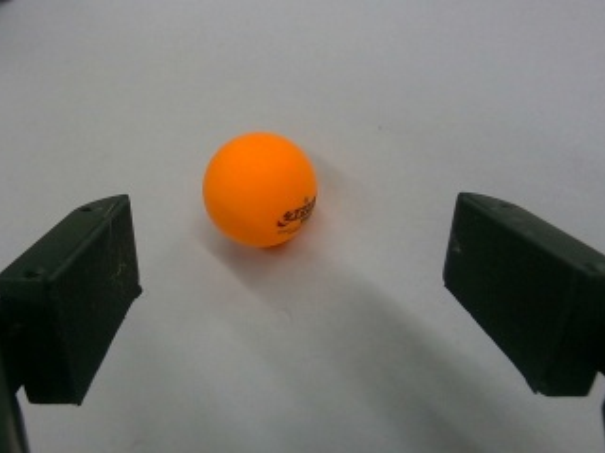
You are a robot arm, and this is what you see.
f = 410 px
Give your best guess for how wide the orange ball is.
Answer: Around 37 mm.
